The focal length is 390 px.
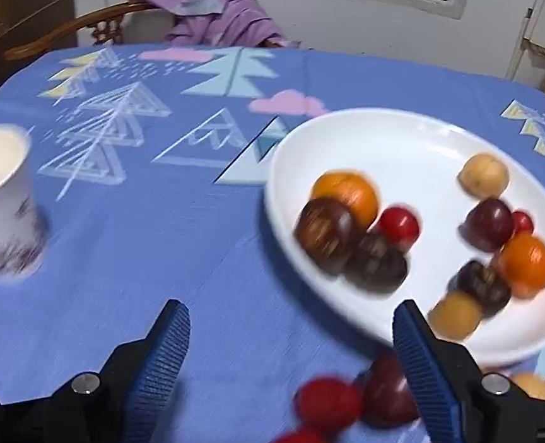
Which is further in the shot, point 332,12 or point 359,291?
point 332,12

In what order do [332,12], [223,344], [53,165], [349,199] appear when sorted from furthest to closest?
[332,12] > [53,165] > [349,199] > [223,344]

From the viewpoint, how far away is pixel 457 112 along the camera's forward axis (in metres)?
0.44

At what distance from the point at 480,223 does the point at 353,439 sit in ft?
0.58

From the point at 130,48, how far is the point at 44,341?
1.386ft

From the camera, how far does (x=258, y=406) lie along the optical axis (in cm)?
18.7

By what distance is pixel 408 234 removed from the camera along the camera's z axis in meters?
0.25

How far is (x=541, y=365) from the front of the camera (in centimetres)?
20.8

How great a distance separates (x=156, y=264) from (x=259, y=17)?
2.616ft

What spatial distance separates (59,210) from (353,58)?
0.42 metres

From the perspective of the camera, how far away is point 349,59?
0.49 meters

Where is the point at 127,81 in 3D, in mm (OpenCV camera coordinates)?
(-172, -162, 413)

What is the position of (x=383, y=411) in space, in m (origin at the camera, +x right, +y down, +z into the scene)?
(0.052, 0.091, 0.164)

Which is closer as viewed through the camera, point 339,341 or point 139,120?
point 339,341

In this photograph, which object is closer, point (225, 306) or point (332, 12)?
point (225, 306)

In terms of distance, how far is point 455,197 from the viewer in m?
0.31

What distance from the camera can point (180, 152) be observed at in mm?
331

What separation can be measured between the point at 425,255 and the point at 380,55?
1222 mm

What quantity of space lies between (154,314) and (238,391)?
6.8cm

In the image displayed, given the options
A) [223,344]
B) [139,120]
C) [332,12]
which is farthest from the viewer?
[332,12]

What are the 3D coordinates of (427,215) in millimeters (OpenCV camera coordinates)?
(125, -4, 296)

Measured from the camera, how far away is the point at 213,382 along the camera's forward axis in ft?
0.64

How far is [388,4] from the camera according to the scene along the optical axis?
114.7cm
